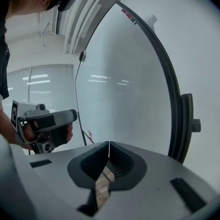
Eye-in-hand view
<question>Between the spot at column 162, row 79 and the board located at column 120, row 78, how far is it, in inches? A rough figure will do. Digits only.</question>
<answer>5</answer>
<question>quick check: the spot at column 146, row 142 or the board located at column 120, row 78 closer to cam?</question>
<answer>spot at column 146, row 142</answer>
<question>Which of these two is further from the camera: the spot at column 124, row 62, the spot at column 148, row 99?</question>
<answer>spot at column 124, row 62</answer>
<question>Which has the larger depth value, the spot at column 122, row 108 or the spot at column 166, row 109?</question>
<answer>spot at column 122, row 108</answer>
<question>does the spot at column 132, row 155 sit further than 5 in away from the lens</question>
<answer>No.</answer>
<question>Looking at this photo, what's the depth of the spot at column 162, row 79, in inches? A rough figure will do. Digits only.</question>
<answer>4</answer>
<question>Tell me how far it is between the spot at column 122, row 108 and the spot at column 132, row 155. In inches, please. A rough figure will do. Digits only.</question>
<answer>7</answer>
